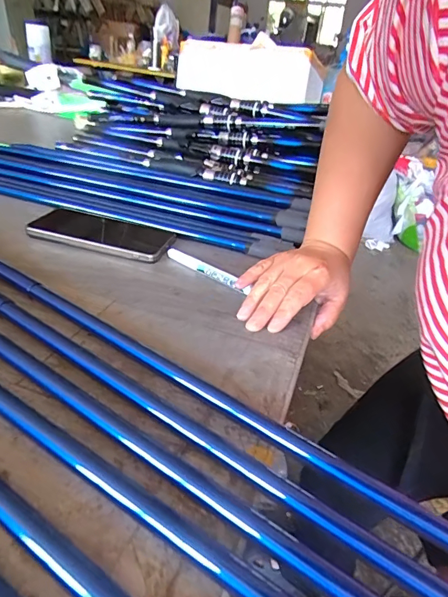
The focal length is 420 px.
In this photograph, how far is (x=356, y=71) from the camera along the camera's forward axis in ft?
1.255

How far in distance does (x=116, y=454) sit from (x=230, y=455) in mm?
69

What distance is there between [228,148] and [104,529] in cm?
70.2

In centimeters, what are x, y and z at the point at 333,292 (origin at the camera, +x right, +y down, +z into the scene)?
(10.9, -0.5, 41.6)

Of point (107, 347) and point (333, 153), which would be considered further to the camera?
point (333, 153)

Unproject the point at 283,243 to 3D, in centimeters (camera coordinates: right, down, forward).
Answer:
(7.1, -6.6, 50.6)

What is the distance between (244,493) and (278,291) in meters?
0.193

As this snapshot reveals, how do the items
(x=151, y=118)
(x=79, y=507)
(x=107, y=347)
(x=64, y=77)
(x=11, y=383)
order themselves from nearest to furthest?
(x=79, y=507), (x=11, y=383), (x=107, y=347), (x=151, y=118), (x=64, y=77)

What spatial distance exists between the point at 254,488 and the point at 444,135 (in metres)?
0.270

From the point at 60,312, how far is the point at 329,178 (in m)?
0.302

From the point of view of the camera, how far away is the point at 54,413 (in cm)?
27.0

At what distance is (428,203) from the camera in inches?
100.02

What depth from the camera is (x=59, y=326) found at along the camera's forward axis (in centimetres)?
35.0

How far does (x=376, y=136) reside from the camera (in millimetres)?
417

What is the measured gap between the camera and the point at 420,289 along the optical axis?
1.033ft

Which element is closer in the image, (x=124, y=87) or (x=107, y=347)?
(x=107, y=347)

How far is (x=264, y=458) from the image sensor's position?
0.846 feet

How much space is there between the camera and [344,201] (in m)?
0.440

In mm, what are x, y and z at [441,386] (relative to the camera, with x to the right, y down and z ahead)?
(174, 70, 333)

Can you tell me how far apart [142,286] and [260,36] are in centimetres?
84.0

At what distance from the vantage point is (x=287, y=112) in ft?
2.650

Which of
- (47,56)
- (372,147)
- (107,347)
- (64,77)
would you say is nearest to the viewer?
(107,347)

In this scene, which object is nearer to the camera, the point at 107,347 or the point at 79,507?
the point at 79,507
